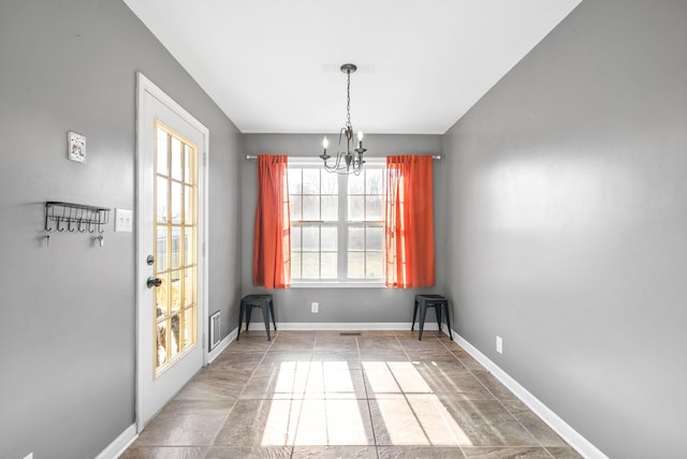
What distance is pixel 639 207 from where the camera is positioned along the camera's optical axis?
1712 millimetres

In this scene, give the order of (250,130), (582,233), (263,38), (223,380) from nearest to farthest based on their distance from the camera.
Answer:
(582,233)
(263,38)
(223,380)
(250,130)

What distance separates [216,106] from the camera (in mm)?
3727

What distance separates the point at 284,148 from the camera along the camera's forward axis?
472 cm

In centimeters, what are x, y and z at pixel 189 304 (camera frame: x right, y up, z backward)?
(-133, -64, -314)

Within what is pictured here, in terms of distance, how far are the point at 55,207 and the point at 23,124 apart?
351mm

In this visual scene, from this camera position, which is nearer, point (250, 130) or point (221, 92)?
point (221, 92)

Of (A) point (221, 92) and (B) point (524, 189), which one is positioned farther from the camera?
(A) point (221, 92)

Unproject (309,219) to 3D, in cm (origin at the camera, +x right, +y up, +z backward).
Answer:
(-44, 13, -480)

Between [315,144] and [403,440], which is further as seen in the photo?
[315,144]

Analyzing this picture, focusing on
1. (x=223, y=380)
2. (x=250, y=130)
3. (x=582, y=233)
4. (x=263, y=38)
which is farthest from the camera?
(x=250, y=130)

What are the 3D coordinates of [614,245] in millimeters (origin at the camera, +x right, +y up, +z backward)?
(1380, -79, -1856)

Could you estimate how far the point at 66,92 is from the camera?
1642 mm

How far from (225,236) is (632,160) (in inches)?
141

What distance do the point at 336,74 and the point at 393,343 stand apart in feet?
9.45

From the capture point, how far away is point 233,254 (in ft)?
14.2

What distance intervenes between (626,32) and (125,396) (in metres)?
3.31

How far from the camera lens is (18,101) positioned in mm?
1396

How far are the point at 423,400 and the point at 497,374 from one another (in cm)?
83

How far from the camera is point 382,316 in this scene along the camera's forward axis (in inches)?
185

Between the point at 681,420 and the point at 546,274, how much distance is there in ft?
3.49

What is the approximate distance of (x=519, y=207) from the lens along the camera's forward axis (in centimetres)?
284

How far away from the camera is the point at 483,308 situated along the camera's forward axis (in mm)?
3521
